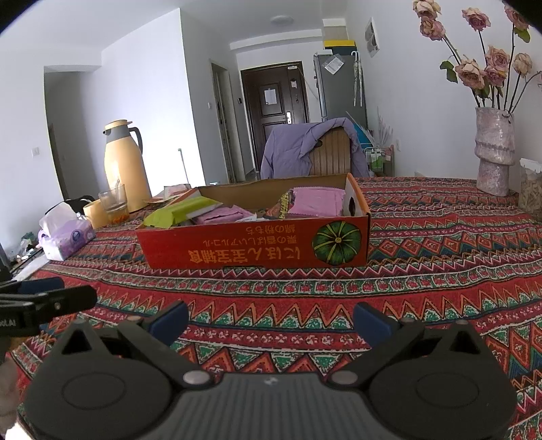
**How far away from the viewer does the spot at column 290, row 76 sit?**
approx. 391cm

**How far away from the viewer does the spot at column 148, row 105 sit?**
approx. 247cm

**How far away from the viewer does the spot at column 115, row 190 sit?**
approx. 59cm

